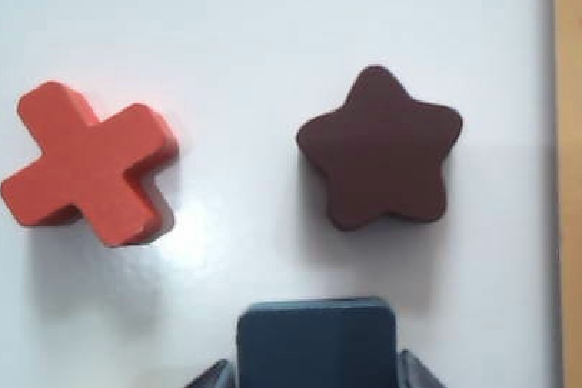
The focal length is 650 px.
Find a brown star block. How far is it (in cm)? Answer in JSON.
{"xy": [378, 149], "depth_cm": 13.7}
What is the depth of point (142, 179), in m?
0.143
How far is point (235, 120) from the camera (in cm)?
14.8
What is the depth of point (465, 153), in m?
0.146
